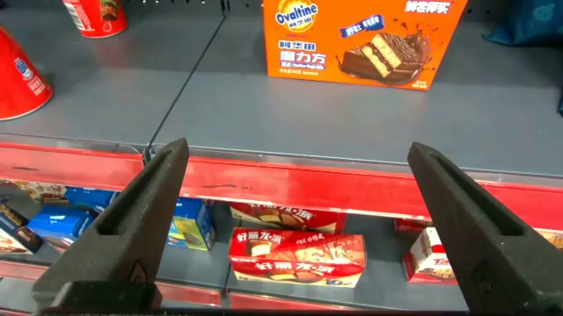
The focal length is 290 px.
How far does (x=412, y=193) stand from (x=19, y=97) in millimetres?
376

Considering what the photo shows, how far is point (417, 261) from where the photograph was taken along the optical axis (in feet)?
1.704

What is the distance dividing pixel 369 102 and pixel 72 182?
30.2 cm

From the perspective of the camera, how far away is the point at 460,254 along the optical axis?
87mm

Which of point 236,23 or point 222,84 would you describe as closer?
point 222,84

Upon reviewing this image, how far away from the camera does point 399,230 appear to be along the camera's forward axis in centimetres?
61.2

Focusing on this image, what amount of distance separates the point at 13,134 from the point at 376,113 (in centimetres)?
35.0

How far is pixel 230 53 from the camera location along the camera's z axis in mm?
362

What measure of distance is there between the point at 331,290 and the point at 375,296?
82mm

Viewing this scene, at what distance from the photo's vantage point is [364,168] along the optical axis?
0.234 metres

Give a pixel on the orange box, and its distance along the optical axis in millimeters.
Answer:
[351, 44], 279 millimeters

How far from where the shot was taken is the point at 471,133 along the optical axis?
25.7cm

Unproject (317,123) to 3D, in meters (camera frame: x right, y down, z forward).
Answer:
(0.033, -0.032, 0.271)

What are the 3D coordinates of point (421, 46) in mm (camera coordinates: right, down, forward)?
(128, -103, 265)

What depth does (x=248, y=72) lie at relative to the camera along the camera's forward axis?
1.094 ft

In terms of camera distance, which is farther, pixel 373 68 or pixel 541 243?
pixel 373 68

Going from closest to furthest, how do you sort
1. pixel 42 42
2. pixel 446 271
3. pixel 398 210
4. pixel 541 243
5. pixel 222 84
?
1. pixel 541 243
2. pixel 398 210
3. pixel 222 84
4. pixel 42 42
5. pixel 446 271

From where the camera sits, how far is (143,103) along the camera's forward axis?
11.90 inches
